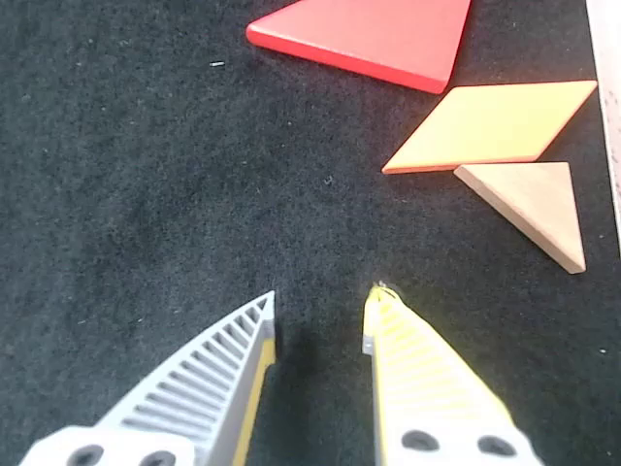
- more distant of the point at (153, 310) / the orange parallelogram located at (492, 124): orange parallelogram located at (492, 124)
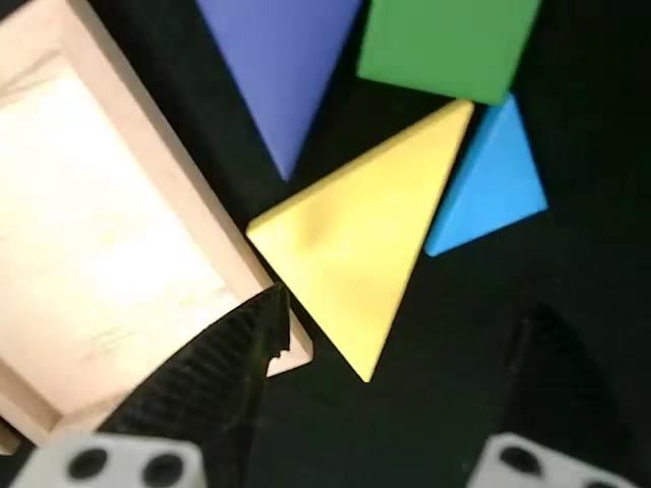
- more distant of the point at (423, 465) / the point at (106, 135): point at (423, 465)
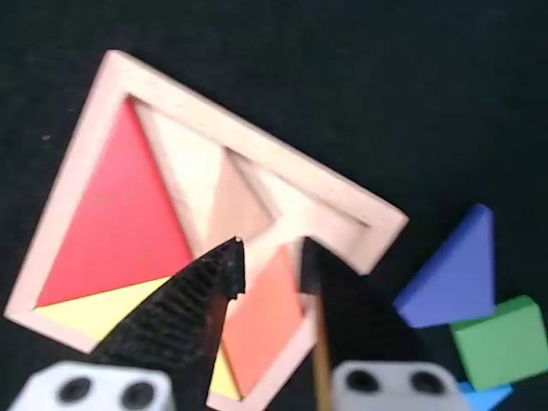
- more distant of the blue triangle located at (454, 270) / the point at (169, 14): blue triangle located at (454, 270)
